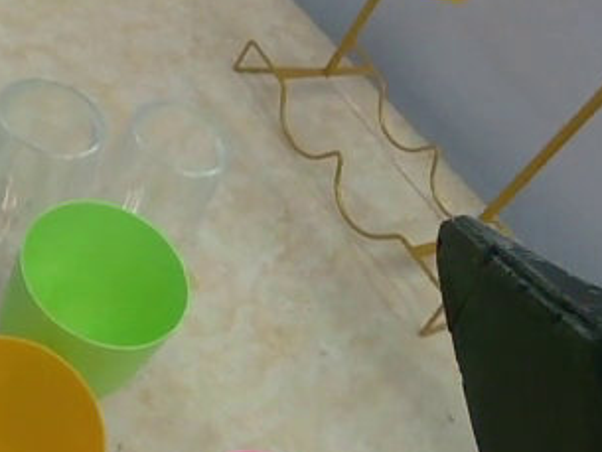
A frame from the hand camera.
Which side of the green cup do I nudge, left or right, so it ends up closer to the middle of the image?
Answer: left
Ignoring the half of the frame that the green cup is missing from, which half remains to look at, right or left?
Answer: left
